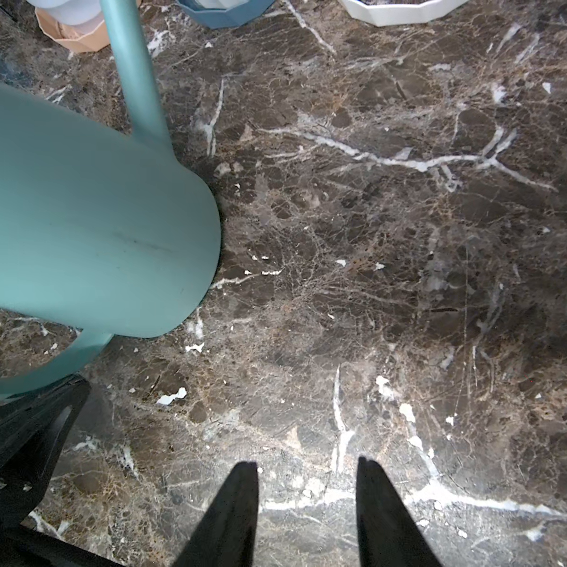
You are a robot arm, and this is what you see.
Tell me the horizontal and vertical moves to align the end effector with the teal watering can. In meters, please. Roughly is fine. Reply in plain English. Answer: 0.14 m to the left and 0.05 m up to line up with the teal watering can.
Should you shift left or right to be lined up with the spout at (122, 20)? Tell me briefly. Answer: My answer: left.
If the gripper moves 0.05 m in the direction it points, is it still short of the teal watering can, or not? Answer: Yes
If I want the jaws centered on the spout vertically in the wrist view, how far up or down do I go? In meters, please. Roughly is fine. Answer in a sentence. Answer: Go 0.14 m up.
